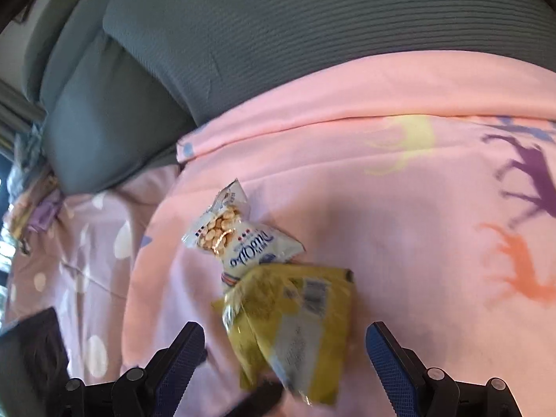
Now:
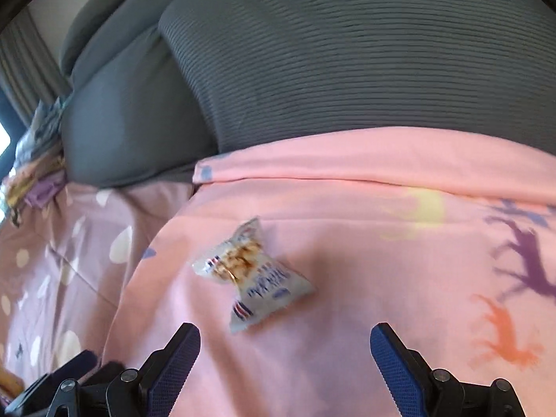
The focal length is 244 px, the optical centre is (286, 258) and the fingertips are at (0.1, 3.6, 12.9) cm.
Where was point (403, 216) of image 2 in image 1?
[391, 147]
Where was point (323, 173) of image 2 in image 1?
[298, 121]
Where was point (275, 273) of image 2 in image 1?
[257, 239]
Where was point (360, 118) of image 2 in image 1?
[325, 57]
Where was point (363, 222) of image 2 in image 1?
[349, 160]
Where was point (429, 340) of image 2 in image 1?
[436, 280]
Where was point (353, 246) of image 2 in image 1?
[342, 188]
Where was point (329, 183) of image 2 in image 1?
[307, 129]
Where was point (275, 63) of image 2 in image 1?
[223, 27]
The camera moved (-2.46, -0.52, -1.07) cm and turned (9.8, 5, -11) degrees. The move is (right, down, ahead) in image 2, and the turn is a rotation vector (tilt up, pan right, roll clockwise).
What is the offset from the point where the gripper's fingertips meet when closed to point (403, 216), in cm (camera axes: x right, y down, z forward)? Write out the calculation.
In image 1: (391, 147)
Lens distortion: too large to triangulate
Depth by eye ≈ 19.9 cm
Right of the camera ≈ 10.6 cm
Down from the camera ≈ -3.8 cm
From the fingertips = (right, down, depth) - fingertips = (10.6, -3.8, 19.9) - (0.1, 3.6, 12.9) = (10.5, -7.4, 7.0) cm
Between the fingers? no
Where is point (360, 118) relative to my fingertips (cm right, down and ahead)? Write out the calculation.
In image 1: (325, 57)
Lens distortion: too large to triangulate
Depth by eye ≈ 22.4 cm
Right of the camera ≈ 8.1 cm
Down from the camera ≈ -15.2 cm
From the fingertips = (right, down, depth) - fingertips = (8.1, -15.2, 22.4) - (0.1, 3.6, 12.9) = (8.0, -18.8, 9.5) cm
Between the fingers? no
